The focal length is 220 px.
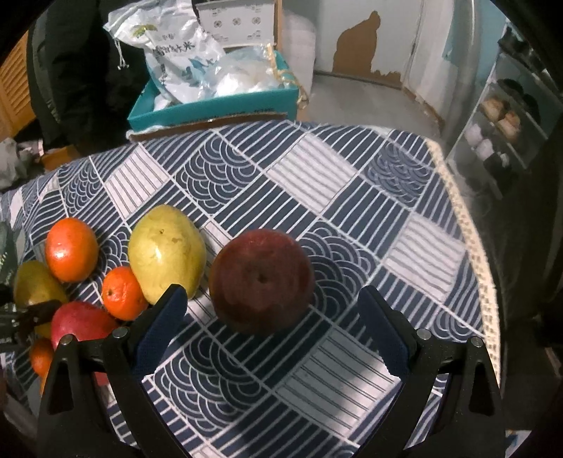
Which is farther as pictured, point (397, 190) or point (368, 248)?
point (397, 190)

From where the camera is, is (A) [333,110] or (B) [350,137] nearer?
(B) [350,137]

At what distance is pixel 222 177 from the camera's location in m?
0.220

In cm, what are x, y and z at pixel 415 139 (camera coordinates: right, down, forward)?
(18.7, -11.5, 22.2)

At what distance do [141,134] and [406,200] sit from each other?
18.58 inches

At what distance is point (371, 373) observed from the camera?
128 mm

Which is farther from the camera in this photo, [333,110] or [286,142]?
[333,110]

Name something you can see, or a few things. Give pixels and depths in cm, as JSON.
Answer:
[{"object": "dark red apple", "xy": [262, 279], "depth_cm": 12.0}]

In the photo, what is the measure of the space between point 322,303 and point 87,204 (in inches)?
11.79

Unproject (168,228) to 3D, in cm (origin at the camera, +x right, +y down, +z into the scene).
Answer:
(-7.2, 0.0, 13.8)

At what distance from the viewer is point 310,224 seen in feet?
0.659

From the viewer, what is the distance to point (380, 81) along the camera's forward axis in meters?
1.186

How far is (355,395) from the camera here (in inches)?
4.77

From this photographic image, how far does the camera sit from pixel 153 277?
0.128 meters

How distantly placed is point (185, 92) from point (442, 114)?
150.9cm

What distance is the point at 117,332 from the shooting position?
63 mm

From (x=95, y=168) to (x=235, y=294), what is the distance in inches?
10.92

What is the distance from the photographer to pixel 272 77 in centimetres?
34.2
